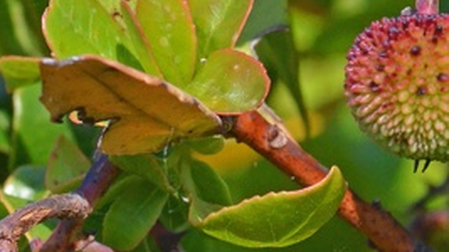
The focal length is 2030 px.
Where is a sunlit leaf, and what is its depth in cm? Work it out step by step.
Position in the image: (123, 105)
Edges: (41, 76), (212, 131)
Size in the image = √((212 - 41)² + (131 - 76)²) = 180 px
Actual size ≈ 1.9 cm
Distance = focal length × actual size / size in the image = 2030 × 1.9 / 180 = 21.4 cm
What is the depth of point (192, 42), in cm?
21.9
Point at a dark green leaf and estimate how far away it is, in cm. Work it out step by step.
Position in the image: (276, 215)
Edges: (194, 225), (342, 197)
Size in the image = √((342 - 194)² + (225 - 197)²) = 151 px
Actual size ≈ 1.7 cm
Distance = focal length × actual size / size in the image = 2030 × 1.7 / 151 = 22.9 cm
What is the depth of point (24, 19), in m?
0.285
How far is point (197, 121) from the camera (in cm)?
21.8
